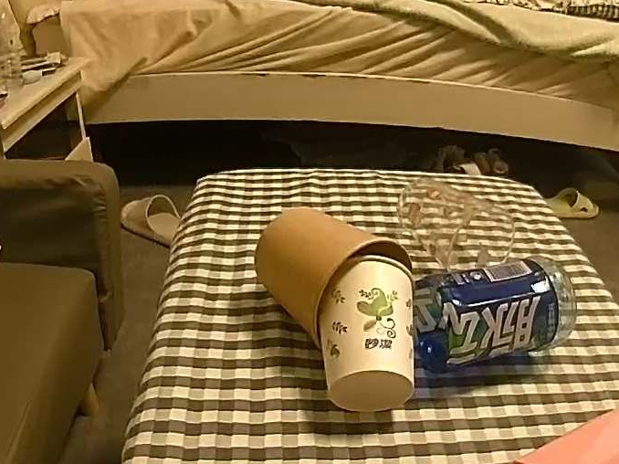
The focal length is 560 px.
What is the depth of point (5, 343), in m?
0.699
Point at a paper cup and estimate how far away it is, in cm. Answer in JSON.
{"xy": [368, 299], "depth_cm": 34.5}
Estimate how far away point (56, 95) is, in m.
1.188
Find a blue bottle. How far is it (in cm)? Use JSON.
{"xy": [516, 307], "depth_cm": 35.3}
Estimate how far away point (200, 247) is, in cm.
49.8
